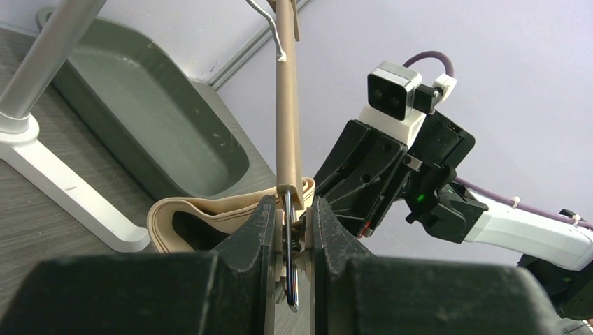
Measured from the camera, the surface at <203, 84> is 866 mm away.
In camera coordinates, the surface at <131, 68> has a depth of 580 mm.
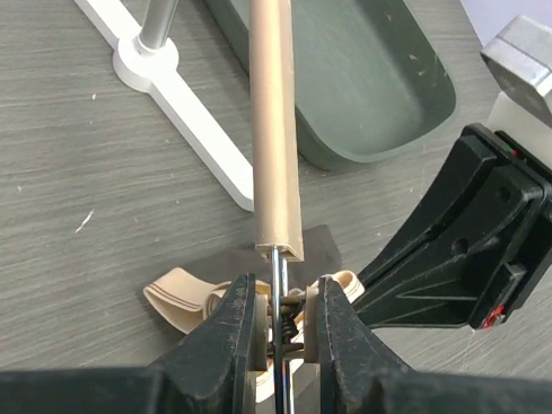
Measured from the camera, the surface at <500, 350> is 570 mm away.
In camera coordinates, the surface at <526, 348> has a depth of 592 mm.
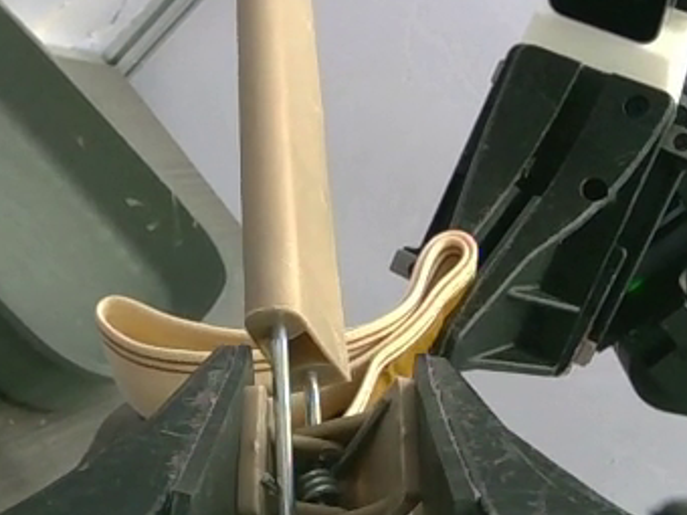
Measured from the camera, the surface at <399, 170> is 902 mm away.
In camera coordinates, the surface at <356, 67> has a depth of 905 mm.
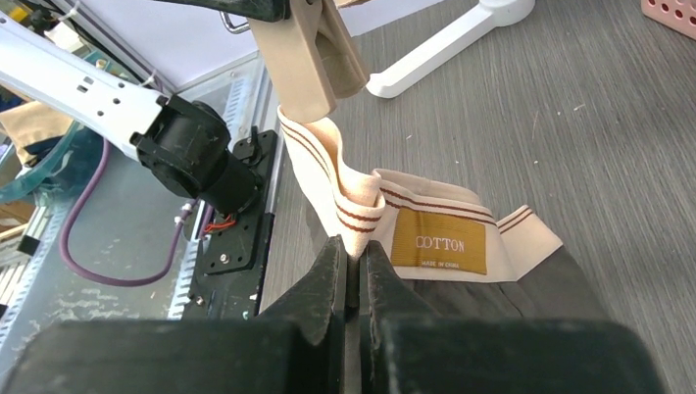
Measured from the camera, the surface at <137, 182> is 690 mm away.
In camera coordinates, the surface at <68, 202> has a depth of 758 mm.
